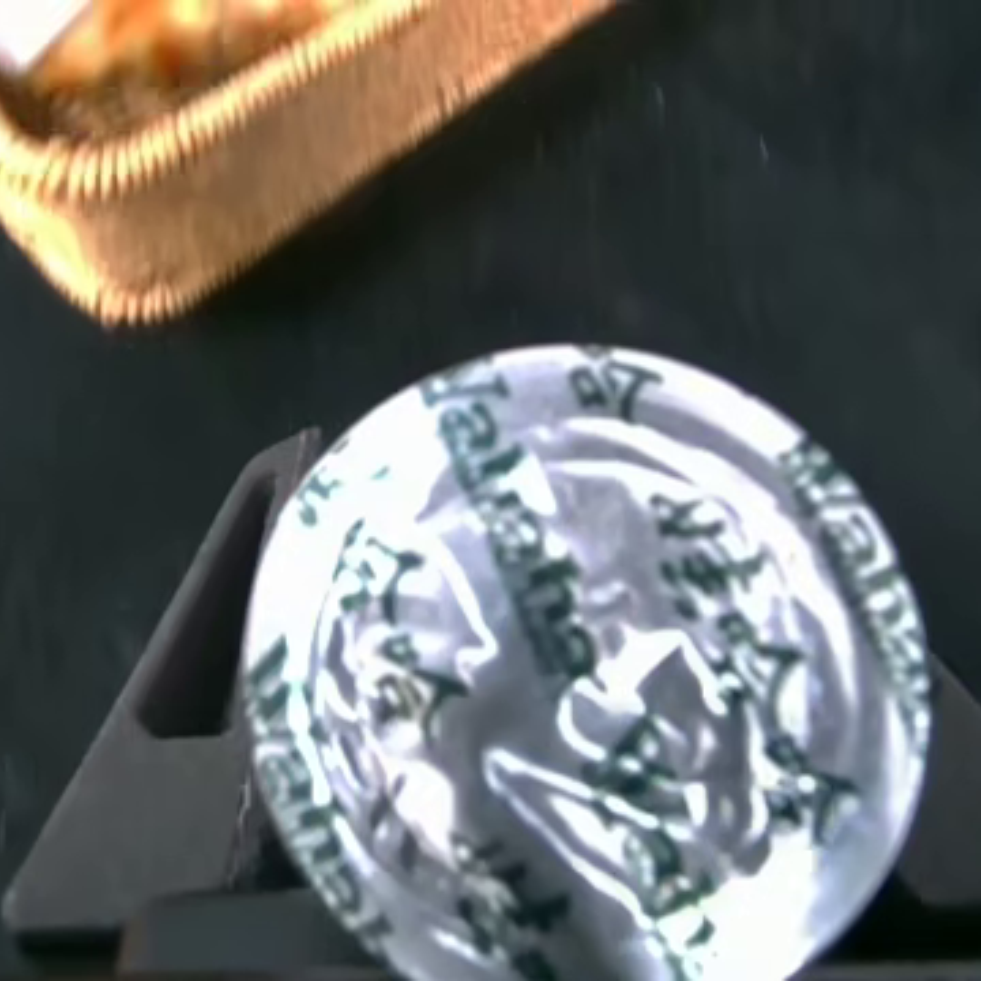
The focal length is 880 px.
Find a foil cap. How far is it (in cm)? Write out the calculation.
Location: (589, 682)
Edge pixels: (246, 663), (925, 663)
Span in pixels = 925 − 246 = 679 px
Physical span ≈ 4.8 cm
Depth = focal length × physical span / span in pixels = 880 × 4.8 / 679 = 6.2 cm
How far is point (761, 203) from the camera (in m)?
0.29
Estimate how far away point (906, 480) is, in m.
0.27
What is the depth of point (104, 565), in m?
0.23
